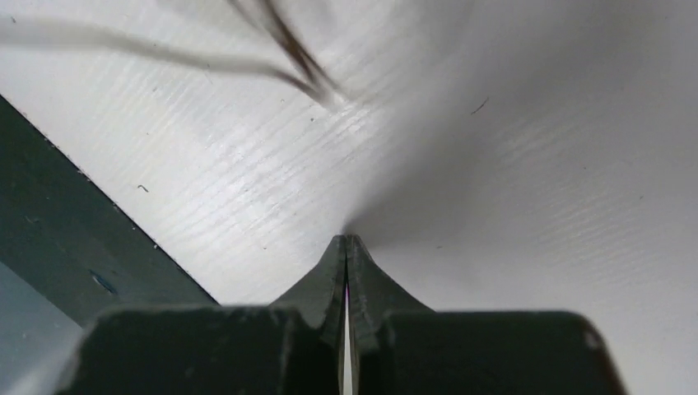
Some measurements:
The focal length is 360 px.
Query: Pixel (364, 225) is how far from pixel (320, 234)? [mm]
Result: ~21 mm
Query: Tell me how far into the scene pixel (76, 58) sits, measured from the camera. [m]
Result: ~0.143 m
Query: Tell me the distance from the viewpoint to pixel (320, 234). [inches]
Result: ~6.1 in
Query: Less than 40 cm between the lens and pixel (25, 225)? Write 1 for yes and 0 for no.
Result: 1
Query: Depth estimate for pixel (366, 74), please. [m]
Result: ~0.116 m
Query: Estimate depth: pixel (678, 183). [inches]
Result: ~4.2 in
